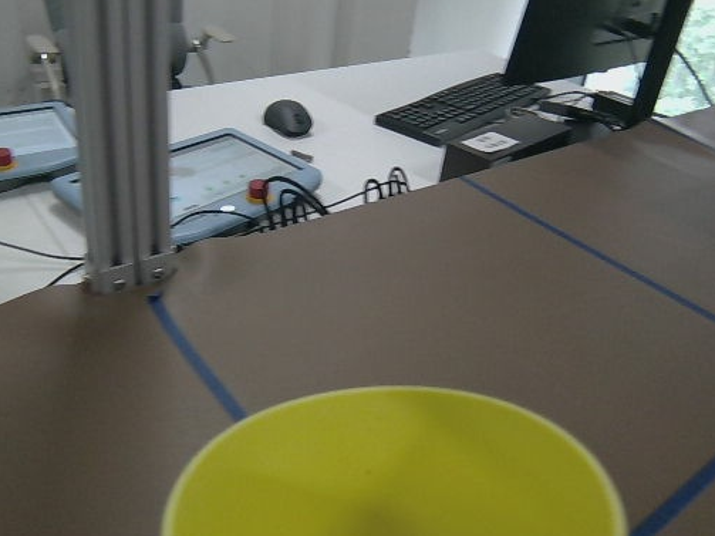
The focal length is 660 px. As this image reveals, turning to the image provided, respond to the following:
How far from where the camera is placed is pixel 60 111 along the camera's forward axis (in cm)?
99.8

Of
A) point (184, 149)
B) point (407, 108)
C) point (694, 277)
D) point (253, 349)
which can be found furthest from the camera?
point (407, 108)

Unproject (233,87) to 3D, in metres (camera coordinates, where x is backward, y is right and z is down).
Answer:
(-1.250, -0.236, -0.345)

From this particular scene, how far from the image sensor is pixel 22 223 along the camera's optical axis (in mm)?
781

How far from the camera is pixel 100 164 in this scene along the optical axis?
1.510 ft

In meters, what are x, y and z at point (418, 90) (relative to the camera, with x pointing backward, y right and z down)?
(-1.339, 0.124, -0.360)

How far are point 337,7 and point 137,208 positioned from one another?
82.96 inches

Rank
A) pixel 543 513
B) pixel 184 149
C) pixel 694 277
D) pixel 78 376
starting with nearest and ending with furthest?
1. pixel 543 513
2. pixel 78 376
3. pixel 694 277
4. pixel 184 149

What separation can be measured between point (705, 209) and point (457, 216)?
301 mm

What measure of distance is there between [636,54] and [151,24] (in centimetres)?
95.3

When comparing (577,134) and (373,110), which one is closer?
(577,134)

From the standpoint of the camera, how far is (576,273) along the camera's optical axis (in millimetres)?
620

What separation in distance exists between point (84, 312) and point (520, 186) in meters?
0.494

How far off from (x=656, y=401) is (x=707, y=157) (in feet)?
1.806

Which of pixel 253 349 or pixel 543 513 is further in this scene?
pixel 253 349

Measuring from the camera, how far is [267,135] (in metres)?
1.073

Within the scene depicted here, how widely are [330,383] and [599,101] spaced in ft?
3.299

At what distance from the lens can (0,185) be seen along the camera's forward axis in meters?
0.827

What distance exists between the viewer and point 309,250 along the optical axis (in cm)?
60.7

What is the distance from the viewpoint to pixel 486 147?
3.104 ft

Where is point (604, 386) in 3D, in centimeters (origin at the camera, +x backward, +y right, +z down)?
(-49.2, 18.2, 8.7)

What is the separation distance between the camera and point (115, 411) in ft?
1.386
